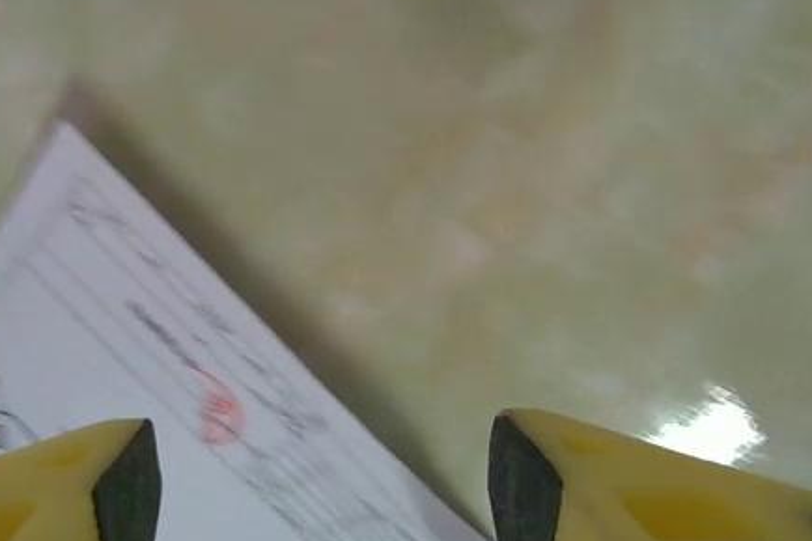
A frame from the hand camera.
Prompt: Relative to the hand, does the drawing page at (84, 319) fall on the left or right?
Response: Left

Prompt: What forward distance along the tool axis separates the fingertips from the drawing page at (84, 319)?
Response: Approx. 0.08 metres

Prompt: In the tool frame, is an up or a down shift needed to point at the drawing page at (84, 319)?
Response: Down

